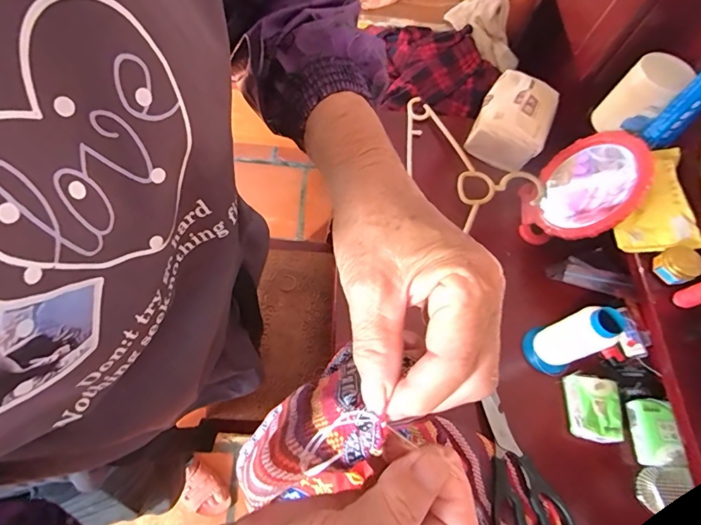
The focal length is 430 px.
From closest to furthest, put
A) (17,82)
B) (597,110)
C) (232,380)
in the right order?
(17,82) < (232,380) < (597,110)

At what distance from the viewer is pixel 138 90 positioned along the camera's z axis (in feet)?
0.461

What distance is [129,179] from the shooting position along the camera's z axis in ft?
0.495

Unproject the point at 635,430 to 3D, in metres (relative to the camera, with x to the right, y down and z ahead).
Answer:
(0.329, 0.197, 0.536)

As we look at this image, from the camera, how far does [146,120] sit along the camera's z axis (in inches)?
5.73

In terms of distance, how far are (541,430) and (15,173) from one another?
0.632 metres

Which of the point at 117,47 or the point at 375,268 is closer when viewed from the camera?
the point at 117,47

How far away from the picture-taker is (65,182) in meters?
0.131

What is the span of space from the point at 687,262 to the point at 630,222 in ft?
0.245

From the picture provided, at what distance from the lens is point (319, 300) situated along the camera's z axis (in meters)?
0.836

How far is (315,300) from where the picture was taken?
0.835 meters

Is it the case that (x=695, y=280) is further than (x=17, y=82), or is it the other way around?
(x=695, y=280)

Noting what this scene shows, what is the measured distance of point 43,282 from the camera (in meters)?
0.131

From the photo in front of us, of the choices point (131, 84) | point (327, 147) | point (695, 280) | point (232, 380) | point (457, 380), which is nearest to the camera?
point (131, 84)

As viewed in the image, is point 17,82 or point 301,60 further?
point 301,60

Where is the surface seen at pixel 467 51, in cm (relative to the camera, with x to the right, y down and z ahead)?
(22.9, -42.2, 88.3)

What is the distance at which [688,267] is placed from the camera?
508 mm

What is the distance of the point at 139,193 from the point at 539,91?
0.688 meters

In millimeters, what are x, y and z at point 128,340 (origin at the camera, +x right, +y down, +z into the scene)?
(-100, 35, 183)

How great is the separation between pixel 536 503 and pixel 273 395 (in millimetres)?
429

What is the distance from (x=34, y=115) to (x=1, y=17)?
1.02 inches

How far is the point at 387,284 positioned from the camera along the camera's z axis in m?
0.192

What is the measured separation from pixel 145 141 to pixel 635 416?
0.605 metres
